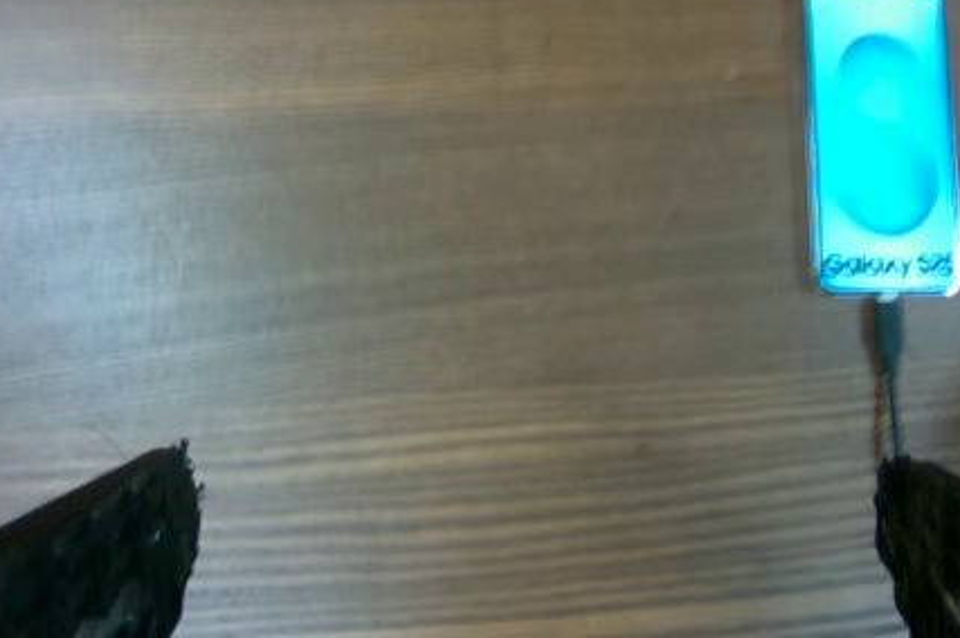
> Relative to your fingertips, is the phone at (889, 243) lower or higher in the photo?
higher
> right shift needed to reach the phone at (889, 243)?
yes
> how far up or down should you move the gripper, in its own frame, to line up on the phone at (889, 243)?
down 7.4 cm
